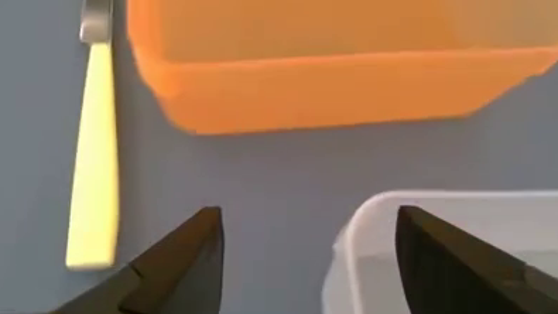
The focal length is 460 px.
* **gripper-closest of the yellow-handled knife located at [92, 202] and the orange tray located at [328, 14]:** The yellow-handled knife.
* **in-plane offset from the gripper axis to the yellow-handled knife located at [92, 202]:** 8.5 cm left, then 3.2 cm down.
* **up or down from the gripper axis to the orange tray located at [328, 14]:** Up.
